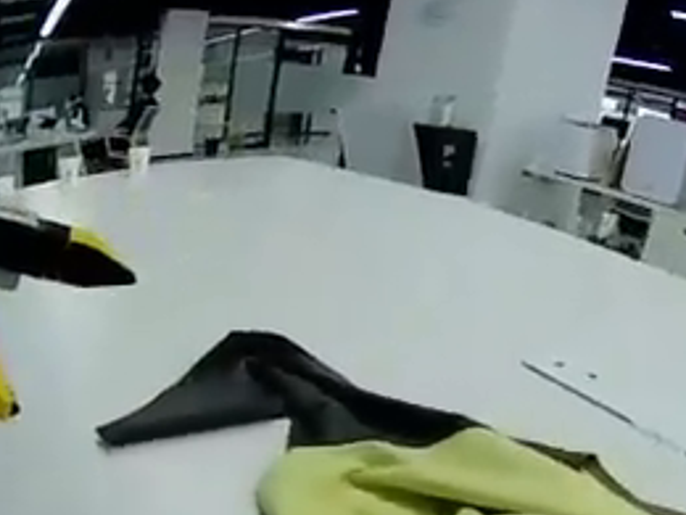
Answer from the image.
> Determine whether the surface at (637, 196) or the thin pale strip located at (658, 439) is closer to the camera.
the thin pale strip located at (658, 439)
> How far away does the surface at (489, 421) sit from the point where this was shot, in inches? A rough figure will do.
around 16 in
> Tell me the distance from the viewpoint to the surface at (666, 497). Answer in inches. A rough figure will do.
around 12 in
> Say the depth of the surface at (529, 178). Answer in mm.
around 3020 mm
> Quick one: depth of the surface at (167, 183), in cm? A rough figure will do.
around 146 cm
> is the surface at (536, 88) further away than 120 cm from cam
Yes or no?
yes
